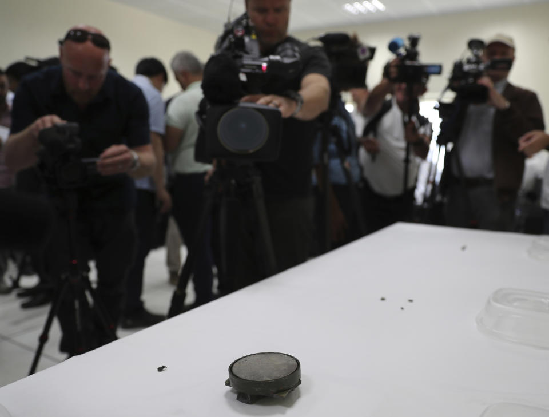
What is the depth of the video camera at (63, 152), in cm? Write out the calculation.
Edges: (67, 122), (67, 189)
Actual size: about 17.1 cm
Apparent size = 189 - 122 = 67 px
Focal length: about 470 px
Distance = focal length * actual size / apparent size = 470 * 17.1 / 67 = 120.0 cm
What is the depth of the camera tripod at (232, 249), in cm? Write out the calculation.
Edges: (226, 161), (178, 314)
Actual size: about 36.8 cm
Apparent size = sqrt((226 - 178)^2 + (314 - 161)^2) = 160 px
Distance = focal length * actual size / apparent size = 470 * 36.8 / 160 = 108.1 cm
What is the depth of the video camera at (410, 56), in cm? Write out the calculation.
Edges: (384, 67), (442, 67)
Actual size: about 25.0 cm
Apparent size = 442 - 384 = 58 px
Distance = focal length * actual size / apparent size = 470 * 25.0 / 58 = 202.6 cm
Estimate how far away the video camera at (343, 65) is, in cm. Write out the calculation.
Edges: (322, 48), (375, 48)
Actual size: about 21.5 cm
Apparent size = 375 - 322 = 53 px
Distance = focal length * actual size / apparent size = 470 * 21.5 / 53 = 190.7 cm
